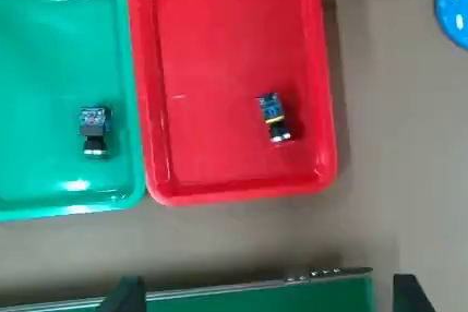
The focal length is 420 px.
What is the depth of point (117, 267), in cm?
61.1
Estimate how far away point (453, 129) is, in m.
0.599
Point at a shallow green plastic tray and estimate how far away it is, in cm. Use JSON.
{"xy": [38, 46], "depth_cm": 60.9}
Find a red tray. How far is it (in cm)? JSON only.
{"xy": [227, 30], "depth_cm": 60.3}
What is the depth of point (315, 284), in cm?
53.7
